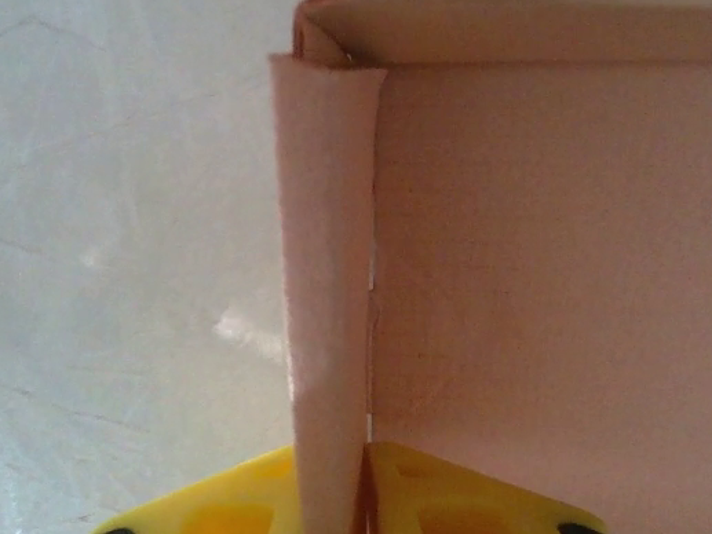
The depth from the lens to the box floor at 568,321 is 8.5 cm.
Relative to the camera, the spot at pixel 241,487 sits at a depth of 7.3 cm.
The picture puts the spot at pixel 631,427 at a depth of 9.1 cm.
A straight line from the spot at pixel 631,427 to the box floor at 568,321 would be 2.3 cm long.
